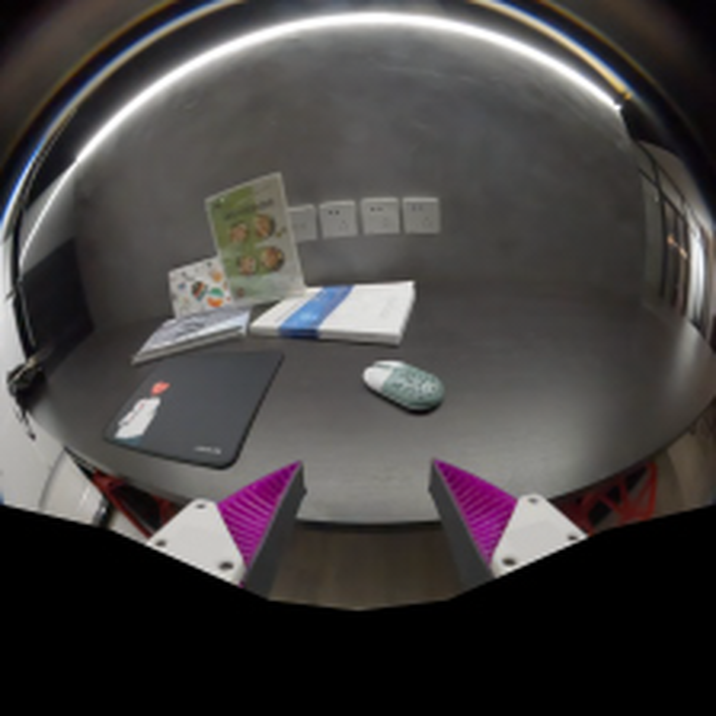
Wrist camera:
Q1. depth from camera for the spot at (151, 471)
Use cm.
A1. approx. 25.1cm

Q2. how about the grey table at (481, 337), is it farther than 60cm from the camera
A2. no

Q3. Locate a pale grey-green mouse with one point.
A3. (404, 385)

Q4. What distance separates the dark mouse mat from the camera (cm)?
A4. approx. 35.8cm

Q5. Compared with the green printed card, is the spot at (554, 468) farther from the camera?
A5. no

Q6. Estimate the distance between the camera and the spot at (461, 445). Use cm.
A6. approx. 27.2cm

